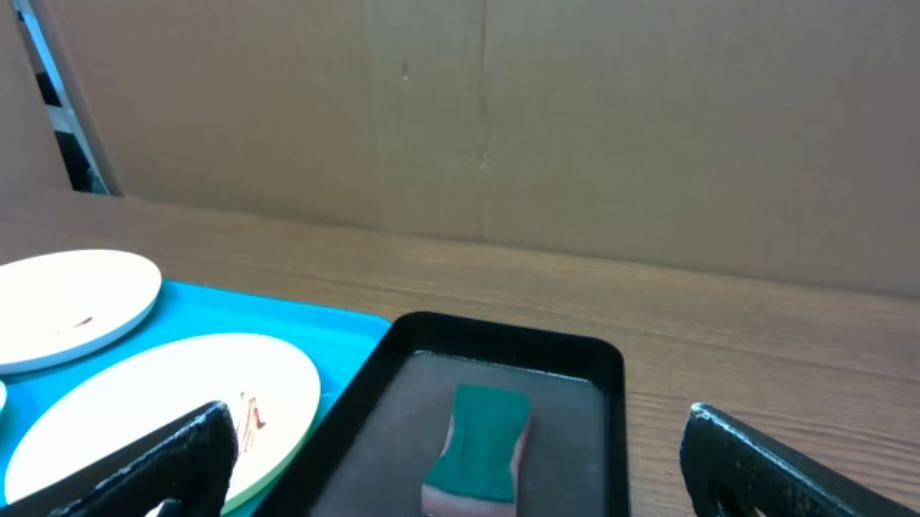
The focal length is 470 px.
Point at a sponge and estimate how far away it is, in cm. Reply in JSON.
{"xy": [470, 480], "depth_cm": 26.9}
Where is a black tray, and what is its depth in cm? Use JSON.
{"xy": [355, 471], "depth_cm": 30.4}
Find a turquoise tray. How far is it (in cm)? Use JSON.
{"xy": [337, 335], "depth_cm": 44.4}
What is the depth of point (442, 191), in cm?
64.2
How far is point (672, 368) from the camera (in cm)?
40.4
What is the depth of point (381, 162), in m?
0.653
